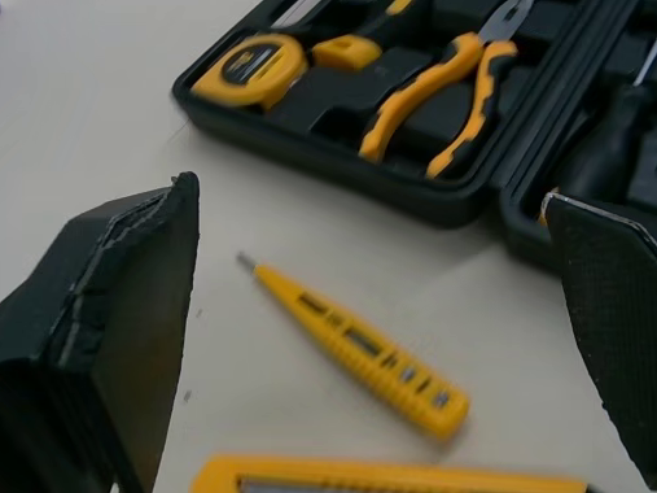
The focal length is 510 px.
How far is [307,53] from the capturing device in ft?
0.970

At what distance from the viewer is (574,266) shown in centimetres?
8.7

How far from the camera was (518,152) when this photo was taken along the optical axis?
0.216 meters

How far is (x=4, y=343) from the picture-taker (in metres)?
0.057

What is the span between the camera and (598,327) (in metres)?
0.079

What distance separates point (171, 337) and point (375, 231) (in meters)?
0.173

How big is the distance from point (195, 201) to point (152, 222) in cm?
1.9

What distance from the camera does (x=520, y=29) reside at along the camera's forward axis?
0.264m

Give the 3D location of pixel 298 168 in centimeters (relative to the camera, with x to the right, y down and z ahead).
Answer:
(-1.6, -4.3, 28.2)

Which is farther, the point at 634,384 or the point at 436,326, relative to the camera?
the point at 436,326

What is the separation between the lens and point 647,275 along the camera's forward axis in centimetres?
6.6

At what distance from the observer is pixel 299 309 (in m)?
0.227

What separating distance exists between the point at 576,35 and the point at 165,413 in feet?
0.854

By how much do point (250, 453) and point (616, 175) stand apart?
18.2 cm

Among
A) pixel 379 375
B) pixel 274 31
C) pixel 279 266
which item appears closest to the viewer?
pixel 379 375

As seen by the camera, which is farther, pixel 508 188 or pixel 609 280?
pixel 508 188

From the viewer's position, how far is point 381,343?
0.662ft

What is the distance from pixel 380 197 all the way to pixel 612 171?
0.337 feet

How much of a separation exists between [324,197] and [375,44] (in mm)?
93

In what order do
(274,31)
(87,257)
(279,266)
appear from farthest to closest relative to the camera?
(274,31), (279,266), (87,257)

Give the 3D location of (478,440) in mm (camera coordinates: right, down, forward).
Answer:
(52, 67, 175)

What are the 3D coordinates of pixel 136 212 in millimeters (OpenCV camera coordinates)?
(-28, -5, 76)

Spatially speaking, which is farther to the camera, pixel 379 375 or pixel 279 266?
pixel 279 266
